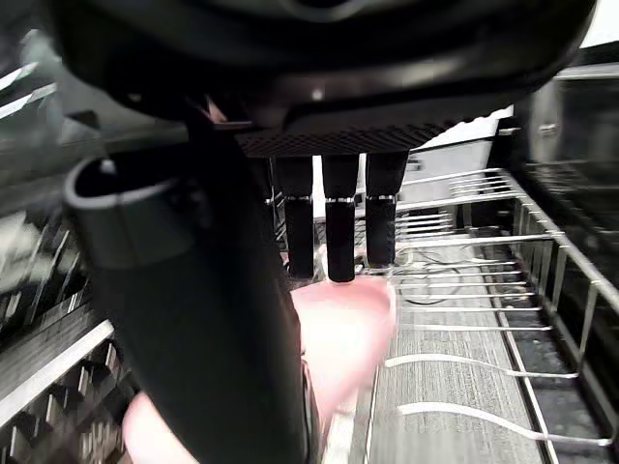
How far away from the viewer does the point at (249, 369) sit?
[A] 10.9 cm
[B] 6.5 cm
[B]

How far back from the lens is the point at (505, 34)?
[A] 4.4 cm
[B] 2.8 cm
[A]

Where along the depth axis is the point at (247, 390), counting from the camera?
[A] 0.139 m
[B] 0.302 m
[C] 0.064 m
[C]

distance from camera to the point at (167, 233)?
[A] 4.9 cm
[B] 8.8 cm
[A]

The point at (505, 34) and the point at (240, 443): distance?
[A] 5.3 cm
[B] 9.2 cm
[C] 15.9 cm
[B]

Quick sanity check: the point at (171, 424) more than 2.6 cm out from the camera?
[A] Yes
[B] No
[A]

